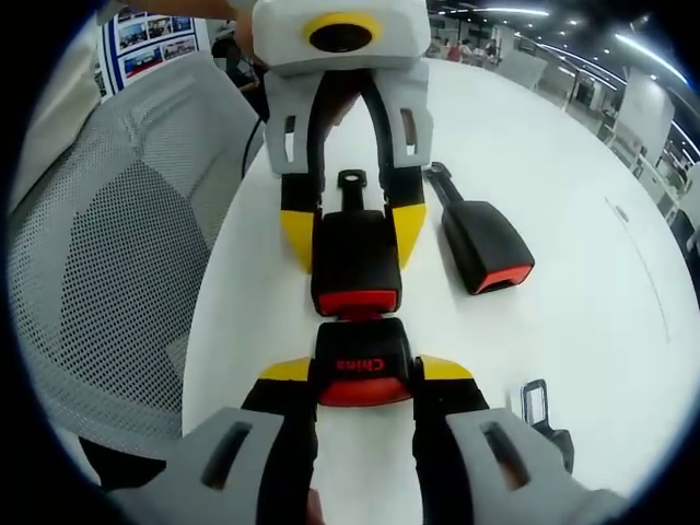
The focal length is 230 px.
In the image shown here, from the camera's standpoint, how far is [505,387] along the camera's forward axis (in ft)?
0.375

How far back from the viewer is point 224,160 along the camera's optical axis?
258 mm

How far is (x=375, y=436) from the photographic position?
0.105 meters

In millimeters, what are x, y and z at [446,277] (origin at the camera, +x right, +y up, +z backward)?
(68, -11, -165)

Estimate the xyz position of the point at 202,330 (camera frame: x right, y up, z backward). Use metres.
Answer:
(-0.115, -0.051, -0.141)

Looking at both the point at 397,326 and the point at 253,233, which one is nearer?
the point at 397,326

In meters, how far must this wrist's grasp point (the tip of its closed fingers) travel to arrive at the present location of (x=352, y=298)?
0.043

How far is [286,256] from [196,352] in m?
0.105

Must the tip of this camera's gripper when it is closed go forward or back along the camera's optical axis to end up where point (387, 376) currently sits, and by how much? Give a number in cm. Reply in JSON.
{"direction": "back", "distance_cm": 2.4}

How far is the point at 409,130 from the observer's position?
112 millimetres

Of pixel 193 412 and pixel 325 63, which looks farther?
pixel 193 412

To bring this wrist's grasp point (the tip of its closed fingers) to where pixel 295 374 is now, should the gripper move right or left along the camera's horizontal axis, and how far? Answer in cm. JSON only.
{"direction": "left", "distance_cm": 3.0}

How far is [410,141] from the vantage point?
11.6 cm

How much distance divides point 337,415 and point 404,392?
0.144 ft

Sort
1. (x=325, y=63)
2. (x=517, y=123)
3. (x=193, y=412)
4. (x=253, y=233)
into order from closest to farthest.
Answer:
1. (x=325, y=63)
2. (x=193, y=412)
3. (x=253, y=233)
4. (x=517, y=123)

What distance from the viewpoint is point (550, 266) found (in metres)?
0.169

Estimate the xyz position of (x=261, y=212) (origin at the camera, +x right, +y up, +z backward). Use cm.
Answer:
(-9.2, 4.9, -21.1)

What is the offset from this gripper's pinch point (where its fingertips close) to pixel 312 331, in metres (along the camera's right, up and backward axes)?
(-0.033, 0.017, -0.018)

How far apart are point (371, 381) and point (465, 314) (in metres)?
0.086

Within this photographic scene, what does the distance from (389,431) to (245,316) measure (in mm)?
122

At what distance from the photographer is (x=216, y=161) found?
0.246 metres

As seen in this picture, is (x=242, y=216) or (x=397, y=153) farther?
(x=242, y=216)

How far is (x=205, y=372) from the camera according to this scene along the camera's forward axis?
0.404ft

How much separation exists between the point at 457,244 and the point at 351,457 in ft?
0.520

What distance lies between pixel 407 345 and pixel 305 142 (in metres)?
0.121

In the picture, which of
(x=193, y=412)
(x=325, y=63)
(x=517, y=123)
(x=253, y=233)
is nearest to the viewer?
(x=325, y=63)

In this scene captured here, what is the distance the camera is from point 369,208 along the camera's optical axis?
0.205 metres
